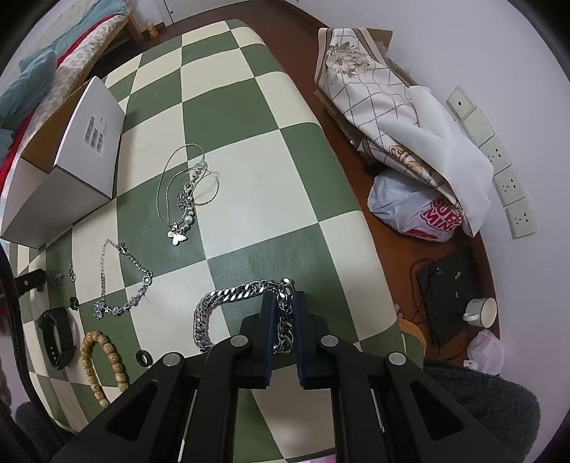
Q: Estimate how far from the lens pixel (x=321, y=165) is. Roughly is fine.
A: Approximately 147 millimeters
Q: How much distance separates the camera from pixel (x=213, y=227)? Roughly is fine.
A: Approximately 141 millimeters
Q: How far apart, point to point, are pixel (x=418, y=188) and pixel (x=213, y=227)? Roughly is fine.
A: Approximately 500 millimeters
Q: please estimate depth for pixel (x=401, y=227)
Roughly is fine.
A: Approximately 514 millimeters
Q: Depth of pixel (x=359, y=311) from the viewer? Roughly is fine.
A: Approximately 127 millimeters
